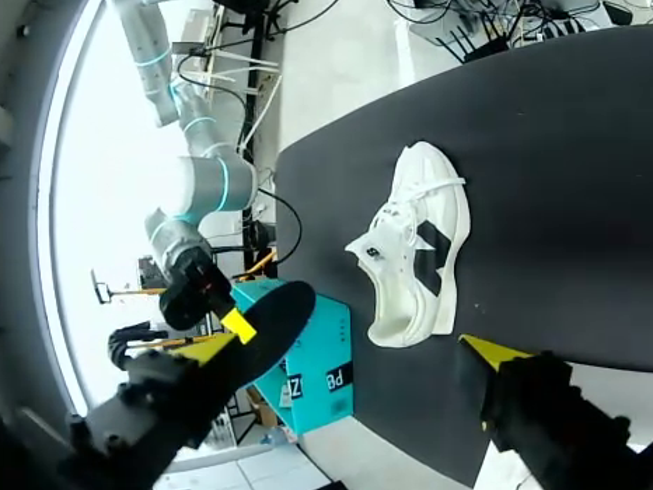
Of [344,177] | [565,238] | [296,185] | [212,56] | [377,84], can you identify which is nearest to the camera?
[565,238]

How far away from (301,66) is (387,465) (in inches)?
130.17

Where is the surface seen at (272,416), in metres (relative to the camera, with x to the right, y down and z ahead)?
(-0.666, 2.031, 3.038)

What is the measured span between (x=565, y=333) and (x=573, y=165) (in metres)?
0.20

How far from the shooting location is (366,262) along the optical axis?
13.10 inches

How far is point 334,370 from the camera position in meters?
0.60

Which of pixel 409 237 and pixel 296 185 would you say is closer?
pixel 409 237

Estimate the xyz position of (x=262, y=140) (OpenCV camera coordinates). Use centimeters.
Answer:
(-71.6, -114.7, 307.5)

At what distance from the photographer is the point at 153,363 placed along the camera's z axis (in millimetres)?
70

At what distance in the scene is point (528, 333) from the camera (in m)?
0.30

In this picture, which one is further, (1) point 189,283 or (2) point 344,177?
(2) point 344,177

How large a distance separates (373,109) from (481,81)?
0.23 metres

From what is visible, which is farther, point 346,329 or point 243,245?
point 243,245

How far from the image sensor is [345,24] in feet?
5.64

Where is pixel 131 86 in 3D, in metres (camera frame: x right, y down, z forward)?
(-2.257, -1.761, 2.437)

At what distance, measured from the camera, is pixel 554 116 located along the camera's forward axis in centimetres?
24.5

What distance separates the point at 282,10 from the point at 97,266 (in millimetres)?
3506

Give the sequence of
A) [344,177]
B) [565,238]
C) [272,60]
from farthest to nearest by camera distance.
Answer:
[272,60] → [344,177] → [565,238]

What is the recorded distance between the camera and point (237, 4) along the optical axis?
88.85 inches

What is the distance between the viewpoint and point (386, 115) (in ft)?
1.61

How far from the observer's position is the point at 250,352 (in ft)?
1.04

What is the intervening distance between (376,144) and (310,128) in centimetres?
183.8

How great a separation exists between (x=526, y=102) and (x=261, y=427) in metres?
4.05
